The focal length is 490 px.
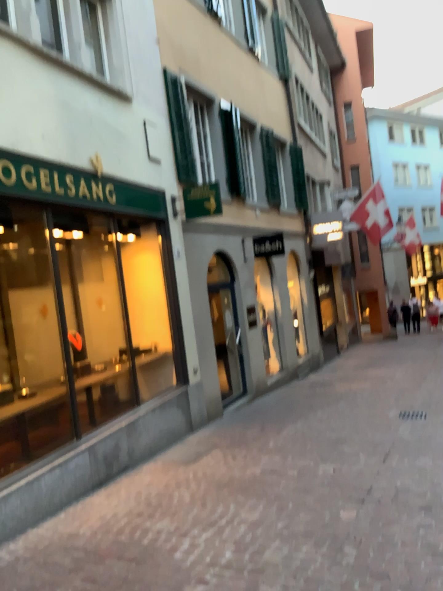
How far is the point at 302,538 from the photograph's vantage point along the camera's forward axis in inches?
127

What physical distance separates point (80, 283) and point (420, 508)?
356cm

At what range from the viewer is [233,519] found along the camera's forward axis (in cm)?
363

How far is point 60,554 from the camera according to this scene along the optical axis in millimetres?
3350

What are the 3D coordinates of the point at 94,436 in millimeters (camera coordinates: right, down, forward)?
(-1213, 1418, 4754)

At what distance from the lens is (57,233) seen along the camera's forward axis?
4.70 metres

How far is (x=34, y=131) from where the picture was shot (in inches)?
169

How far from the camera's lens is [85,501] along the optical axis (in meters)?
4.34

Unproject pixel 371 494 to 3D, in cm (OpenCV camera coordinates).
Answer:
(119, 161, 388)

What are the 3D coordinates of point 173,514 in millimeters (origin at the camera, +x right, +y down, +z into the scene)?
(-368, 1750, 3826)

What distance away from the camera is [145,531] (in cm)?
359

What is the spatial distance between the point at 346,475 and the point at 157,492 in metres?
1.67

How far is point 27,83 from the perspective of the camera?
168 inches

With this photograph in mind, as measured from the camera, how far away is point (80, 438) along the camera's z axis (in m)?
4.74
